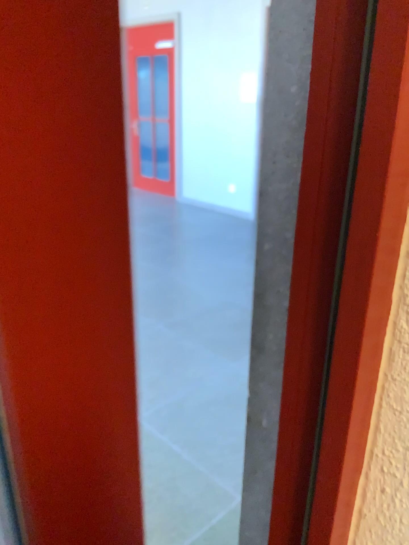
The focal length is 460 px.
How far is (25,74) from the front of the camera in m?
0.26

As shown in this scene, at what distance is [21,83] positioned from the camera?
0.84ft

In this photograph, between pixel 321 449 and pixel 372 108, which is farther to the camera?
pixel 321 449

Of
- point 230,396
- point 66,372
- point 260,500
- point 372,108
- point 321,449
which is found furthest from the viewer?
point 230,396

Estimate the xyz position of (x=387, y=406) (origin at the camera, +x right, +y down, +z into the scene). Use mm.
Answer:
(113, 86, 286)

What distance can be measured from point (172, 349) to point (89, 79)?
2698mm

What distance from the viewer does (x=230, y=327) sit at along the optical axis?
3.19 metres

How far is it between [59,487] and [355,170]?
0.32 metres

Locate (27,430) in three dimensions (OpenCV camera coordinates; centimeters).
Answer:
(-12, 11, 32)

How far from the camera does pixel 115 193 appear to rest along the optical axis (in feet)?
1.06

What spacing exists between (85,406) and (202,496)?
1.69 m

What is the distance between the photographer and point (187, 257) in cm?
461

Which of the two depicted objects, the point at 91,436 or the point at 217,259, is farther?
the point at 217,259

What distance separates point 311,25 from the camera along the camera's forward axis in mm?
252

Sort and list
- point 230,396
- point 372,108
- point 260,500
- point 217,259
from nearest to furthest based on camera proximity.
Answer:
point 372,108
point 260,500
point 230,396
point 217,259

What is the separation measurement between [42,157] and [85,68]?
6cm

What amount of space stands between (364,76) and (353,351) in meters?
0.14

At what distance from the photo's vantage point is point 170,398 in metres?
2.44

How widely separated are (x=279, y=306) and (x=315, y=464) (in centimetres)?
18

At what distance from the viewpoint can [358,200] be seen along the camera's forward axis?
232mm

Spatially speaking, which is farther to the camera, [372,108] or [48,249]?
[48,249]

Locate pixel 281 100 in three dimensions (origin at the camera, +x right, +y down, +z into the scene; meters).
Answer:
(0.06, -0.14, 0.38)

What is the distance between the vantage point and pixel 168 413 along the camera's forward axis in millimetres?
2314
